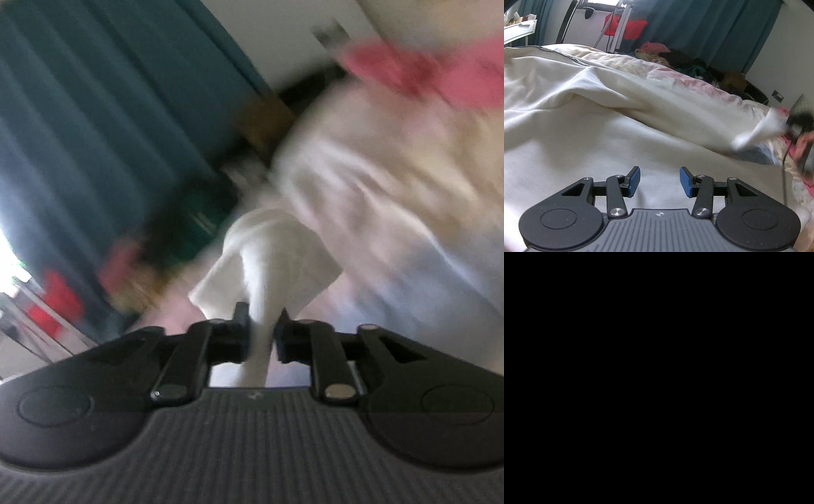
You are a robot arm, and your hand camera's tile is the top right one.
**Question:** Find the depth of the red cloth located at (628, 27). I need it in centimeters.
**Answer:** approximately 90.9cm

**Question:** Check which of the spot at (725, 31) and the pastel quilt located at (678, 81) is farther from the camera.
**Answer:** the spot at (725, 31)

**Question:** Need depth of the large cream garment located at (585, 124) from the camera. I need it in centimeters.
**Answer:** approximately 19.0cm

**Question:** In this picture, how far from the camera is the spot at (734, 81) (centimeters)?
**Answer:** approximately 147.8cm

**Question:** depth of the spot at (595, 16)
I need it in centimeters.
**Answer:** approximately 104.4cm

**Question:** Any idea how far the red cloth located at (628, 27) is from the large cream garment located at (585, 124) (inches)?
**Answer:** approximately 43.2in

